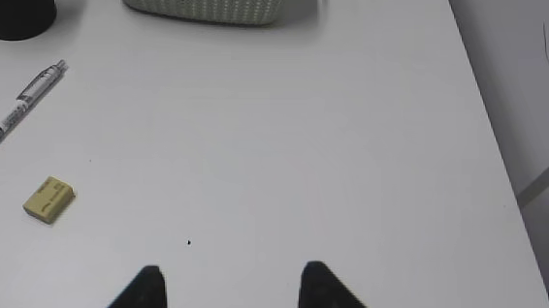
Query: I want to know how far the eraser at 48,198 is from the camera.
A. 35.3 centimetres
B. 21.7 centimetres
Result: A. 35.3 centimetres
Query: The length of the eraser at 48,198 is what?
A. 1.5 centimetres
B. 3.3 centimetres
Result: B. 3.3 centimetres
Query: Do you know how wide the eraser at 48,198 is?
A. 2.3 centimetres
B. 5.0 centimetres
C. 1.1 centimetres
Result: A. 2.3 centimetres
